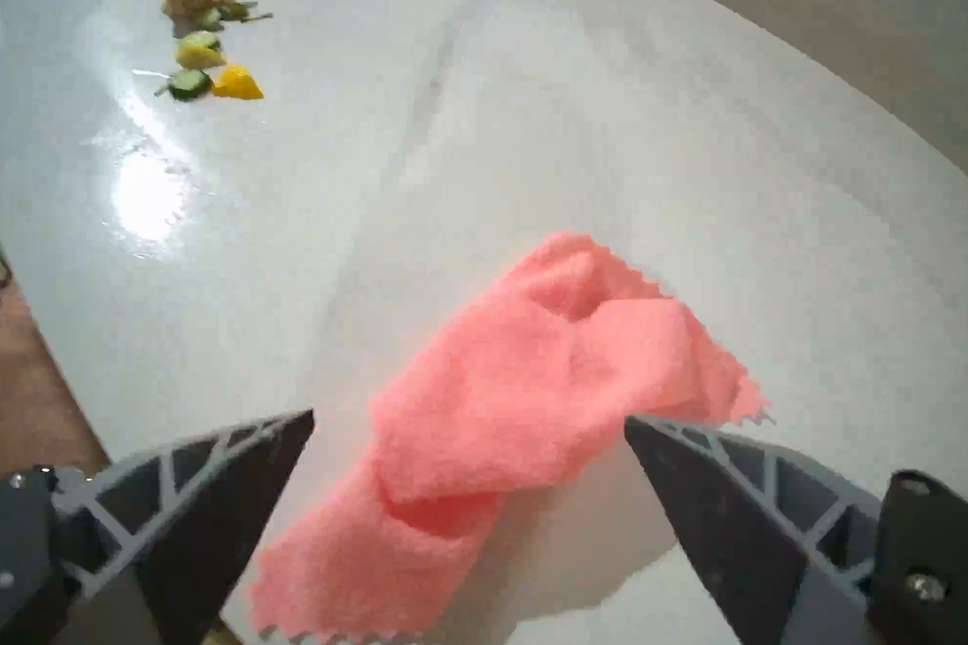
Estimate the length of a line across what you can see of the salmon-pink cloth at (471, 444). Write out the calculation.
Real span ≈ 21.2 cm
Endpoints: (252, 588), (685, 305)
Span in the image = √((685 - 252)² + (588 - 305)²) = 517 px
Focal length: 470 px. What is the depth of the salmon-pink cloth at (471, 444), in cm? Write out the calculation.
Distance = focal length · real span / span in the image = 470 · 21.2 / 517 = 19.3 cm
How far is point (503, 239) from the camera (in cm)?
27.2
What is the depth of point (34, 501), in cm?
5.1
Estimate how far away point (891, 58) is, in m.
0.64
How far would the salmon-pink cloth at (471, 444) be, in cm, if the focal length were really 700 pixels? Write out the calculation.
Distance = focal length · real span / span in the image = 700 · 21.2 / 517 = 28.7 cm
